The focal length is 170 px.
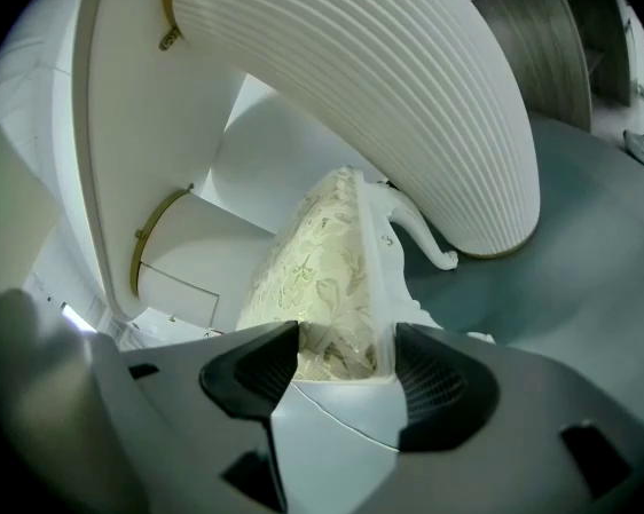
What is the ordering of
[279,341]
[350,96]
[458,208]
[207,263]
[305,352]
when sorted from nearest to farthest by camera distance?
[279,341]
[305,352]
[350,96]
[458,208]
[207,263]

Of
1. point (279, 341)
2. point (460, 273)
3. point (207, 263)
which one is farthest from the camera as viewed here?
point (207, 263)

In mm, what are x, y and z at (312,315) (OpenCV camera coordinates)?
(-6, 36, 106)

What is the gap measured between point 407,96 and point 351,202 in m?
0.120

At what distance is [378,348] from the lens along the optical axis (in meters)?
0.081

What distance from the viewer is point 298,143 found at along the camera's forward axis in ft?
1.824

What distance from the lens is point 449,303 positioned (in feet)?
1.116

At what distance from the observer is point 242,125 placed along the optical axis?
19.41 inches

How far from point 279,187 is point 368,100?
0.613 meters

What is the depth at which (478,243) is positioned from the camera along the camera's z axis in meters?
0.259

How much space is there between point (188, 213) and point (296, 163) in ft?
1.352

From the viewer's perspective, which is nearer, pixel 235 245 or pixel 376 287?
pixel 376 287

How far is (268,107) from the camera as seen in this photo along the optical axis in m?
0.454

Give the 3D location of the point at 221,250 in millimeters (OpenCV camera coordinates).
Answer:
(-274, -15, 447)

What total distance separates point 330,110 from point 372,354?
24.0 centimetres

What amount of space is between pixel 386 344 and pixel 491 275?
0.399 meters

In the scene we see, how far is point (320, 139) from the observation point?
54.3 cm

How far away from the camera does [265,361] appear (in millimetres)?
69

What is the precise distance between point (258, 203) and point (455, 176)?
661 millimetres

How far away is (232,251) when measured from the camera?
0.462m

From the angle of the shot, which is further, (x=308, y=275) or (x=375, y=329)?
(x=308, y=275)

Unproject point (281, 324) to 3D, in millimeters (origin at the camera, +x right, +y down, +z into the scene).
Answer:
(-22, 37, 92)
